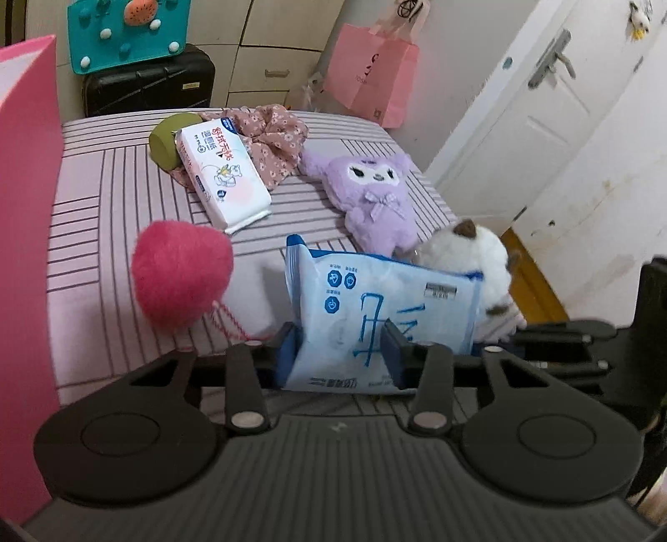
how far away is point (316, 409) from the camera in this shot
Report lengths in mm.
155 mm.
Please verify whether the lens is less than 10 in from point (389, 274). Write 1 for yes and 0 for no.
1
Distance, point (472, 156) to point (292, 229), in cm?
77.3 cm.
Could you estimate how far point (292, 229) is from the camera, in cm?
22.5 cm.
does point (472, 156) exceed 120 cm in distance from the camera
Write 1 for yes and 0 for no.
0
